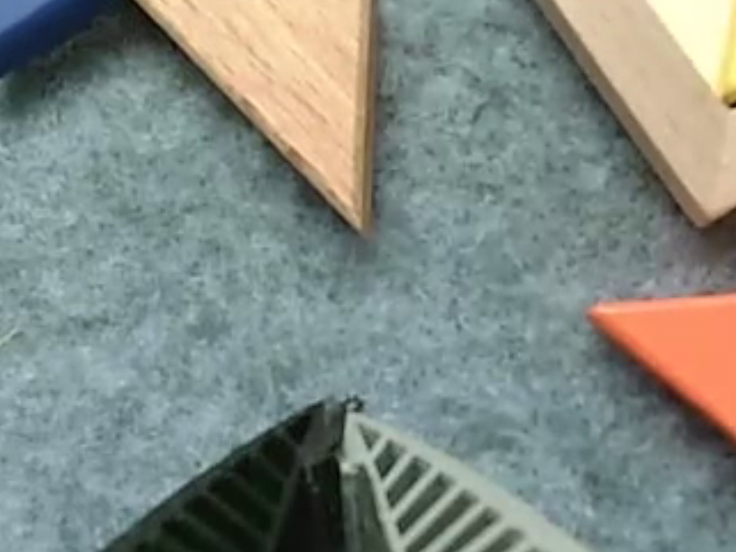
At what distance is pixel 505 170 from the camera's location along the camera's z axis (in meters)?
0.14

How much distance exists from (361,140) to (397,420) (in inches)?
1.45

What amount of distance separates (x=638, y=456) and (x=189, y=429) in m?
0.06

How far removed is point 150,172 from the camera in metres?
0.14

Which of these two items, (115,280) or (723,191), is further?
(115,280)

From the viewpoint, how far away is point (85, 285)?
145 millimetres

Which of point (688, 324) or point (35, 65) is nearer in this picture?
point (688, 324)

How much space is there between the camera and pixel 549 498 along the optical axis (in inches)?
5.22

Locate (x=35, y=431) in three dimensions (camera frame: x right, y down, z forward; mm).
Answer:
(-46, 21, 144)

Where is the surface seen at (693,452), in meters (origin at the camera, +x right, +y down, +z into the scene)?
(0.041, 0.022, 0.130)

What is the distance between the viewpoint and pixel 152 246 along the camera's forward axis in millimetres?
144

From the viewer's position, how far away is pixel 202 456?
14.0 cm

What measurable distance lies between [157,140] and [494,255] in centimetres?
5.0

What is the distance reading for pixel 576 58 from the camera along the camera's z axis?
136mm

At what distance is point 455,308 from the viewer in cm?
13.6

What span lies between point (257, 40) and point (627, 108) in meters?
0.05

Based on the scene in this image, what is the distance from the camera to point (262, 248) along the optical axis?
141 mm

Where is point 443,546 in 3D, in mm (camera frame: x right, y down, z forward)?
(7, 26, 101)

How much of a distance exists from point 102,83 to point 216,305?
0.04 meters

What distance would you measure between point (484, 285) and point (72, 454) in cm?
6.1
